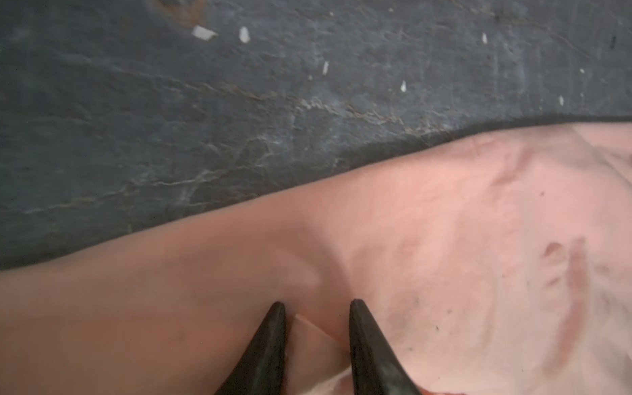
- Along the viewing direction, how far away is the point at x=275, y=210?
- around 0.089m
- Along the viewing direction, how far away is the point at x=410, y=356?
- around 0.099m
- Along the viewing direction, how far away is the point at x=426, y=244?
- around 0.103m
